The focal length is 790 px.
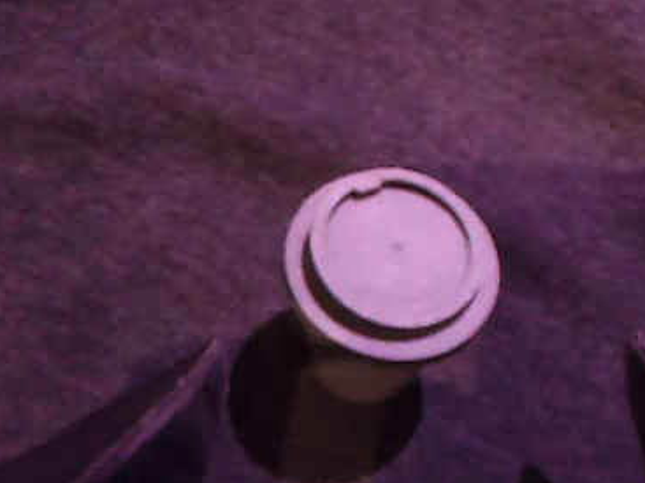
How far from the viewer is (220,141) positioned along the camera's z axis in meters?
0.18

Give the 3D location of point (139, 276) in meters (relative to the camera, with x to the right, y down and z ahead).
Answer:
(-0.036, 0.007, 0.163)

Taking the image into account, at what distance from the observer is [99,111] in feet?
0.59

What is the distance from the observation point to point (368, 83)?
0.19 meters

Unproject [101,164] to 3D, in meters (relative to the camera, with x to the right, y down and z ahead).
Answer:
(-0.048, -0.017, 0.176)

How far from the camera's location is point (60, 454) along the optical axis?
0.315ft

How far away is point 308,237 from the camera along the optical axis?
12.7 cm

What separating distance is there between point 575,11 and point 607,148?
0.04m

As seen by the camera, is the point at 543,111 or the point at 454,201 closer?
the point at 454,201

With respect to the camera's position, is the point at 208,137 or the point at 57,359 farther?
the point at 208,137

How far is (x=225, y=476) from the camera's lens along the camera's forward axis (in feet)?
0.47

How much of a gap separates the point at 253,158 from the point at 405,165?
0.111 ft

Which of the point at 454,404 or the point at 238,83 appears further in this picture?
the point at 238,83

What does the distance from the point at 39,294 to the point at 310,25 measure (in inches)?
3.45

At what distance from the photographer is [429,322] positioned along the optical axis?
0.397ft

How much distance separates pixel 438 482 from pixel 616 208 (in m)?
0.07

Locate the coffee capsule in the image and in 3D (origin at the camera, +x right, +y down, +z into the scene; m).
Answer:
[389,269], at (0.011, 0.004, 0.125)

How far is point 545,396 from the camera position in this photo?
15.7cm
